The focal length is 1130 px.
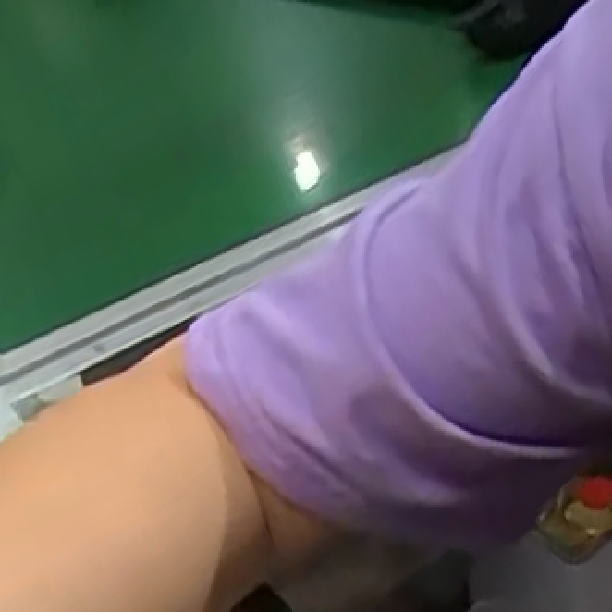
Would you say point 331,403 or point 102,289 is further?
point 102,289

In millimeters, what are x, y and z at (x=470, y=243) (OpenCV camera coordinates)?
(42, -16, 288)

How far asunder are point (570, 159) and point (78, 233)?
0.73 metres

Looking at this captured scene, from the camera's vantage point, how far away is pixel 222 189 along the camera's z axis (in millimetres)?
1135

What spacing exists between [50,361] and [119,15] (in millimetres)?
489

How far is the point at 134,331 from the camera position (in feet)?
1.72

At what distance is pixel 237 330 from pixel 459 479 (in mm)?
78

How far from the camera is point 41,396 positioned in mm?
502

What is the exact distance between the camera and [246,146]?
3.693ft

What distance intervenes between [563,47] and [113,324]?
299 mm

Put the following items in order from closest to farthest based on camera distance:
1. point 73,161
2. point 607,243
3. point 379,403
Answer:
point 607,243 < point 379,403 < point 73,161

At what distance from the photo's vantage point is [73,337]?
0.53 metres

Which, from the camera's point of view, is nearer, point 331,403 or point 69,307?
point 331,403

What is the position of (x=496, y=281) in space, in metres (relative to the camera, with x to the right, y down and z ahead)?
(0.048, -0.006, 0.283)

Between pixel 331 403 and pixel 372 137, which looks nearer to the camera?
pixel 331 403

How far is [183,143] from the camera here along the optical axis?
3.454ft

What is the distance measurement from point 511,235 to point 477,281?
0.048ft

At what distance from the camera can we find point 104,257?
1.01m

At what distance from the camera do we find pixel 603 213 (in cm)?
26.7

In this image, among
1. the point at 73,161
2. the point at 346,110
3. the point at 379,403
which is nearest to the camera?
the point at 379,403

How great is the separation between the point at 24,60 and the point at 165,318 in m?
0.42

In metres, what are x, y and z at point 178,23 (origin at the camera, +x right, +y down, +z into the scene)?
(-0.104, -0.231, 0.953)

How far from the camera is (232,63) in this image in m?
1.04
